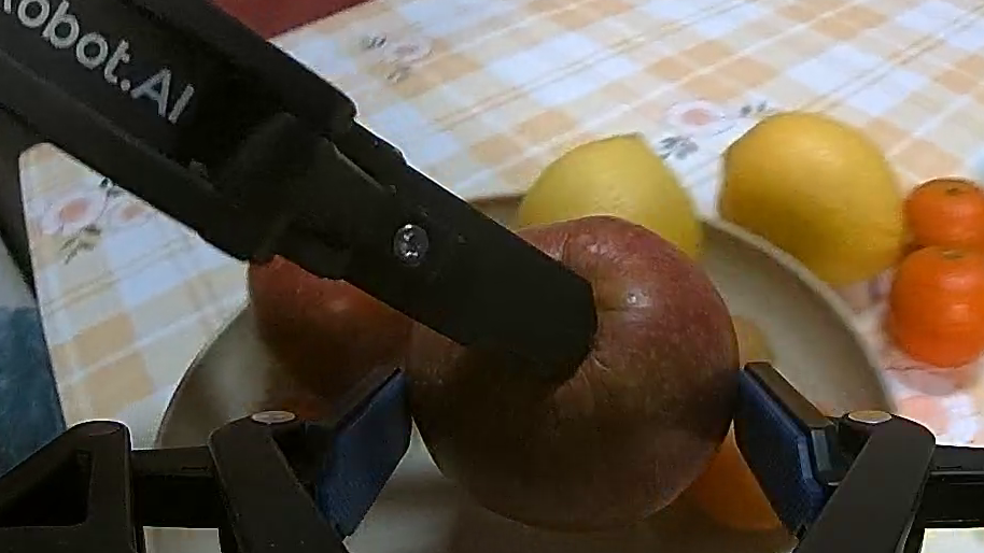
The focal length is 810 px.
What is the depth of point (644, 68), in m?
0.394
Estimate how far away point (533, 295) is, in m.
0.117
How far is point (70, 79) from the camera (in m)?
0.063
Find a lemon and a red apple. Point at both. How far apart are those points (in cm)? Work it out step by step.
Lemon: pixel (810, 182), depth ≈ 24.0 cm
Red apple: pixel (600, 450), depth ≈ 12.3 cm
Difference across the image ≈ 8.1 cm
Depth difference = 24.0 − 12.3 = 11.7 cm
Total distance = √(difference across the image² + depth difference²) = √(8.1² + 11.7²) = 14.2 cm
